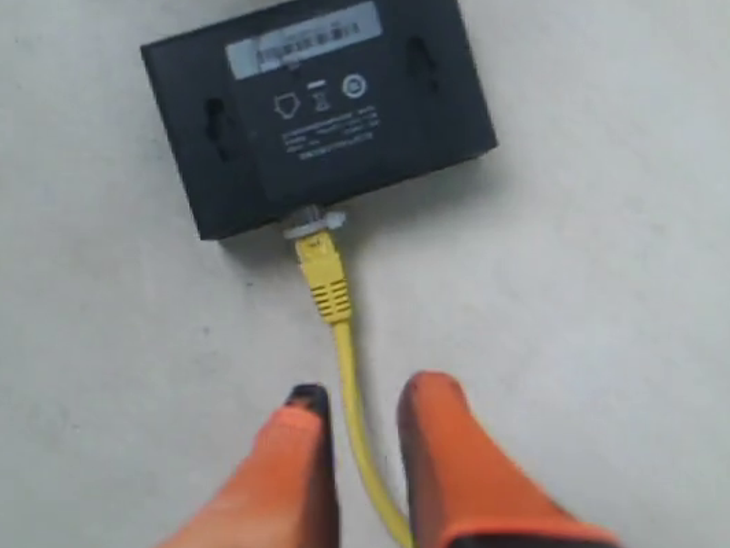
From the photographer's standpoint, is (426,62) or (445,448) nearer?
(445,448)

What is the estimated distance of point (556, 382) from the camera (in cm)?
20.1

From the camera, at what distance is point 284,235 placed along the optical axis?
18.2cm

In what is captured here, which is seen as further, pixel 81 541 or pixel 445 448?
pixel 81 541

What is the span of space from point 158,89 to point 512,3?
0.103 meters

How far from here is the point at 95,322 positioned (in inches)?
7.66

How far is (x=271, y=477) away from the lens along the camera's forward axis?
0.084m

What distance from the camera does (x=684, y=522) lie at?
0.205 meters

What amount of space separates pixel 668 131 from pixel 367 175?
0.308ft

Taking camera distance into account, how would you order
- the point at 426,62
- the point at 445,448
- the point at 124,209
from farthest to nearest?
the point at 124,209 > the point at 426,62 > the point at 445,448

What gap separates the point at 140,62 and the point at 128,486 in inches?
4.77

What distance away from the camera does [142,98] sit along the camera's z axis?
19.1 centimetres

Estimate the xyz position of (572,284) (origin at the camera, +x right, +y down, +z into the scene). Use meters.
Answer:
(0.061, 0.003, 0.200)

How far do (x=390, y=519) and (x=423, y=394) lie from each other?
0.331ft

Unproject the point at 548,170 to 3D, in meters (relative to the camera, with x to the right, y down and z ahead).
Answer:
(0.054, -0.030, 0.197)

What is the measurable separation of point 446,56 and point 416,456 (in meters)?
0.103

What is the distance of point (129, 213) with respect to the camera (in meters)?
0.193

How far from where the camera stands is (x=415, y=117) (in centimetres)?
17.0

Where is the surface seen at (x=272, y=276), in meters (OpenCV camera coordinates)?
(-0.027, 0.001, 0.196)

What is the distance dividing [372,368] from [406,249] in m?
0.036

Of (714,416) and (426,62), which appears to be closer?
(426,62)

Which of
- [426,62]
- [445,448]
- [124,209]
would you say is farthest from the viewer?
[124,209]

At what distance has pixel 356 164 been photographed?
17.1 cm
